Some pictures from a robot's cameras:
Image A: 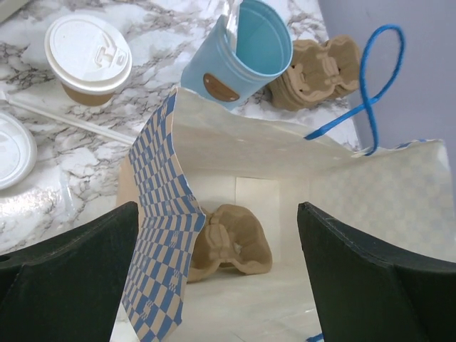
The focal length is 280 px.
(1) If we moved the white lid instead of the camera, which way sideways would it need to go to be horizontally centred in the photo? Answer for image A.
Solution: right
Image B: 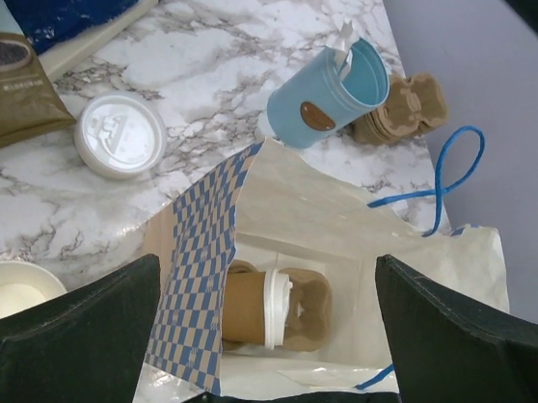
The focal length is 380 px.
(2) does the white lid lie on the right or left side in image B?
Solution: left
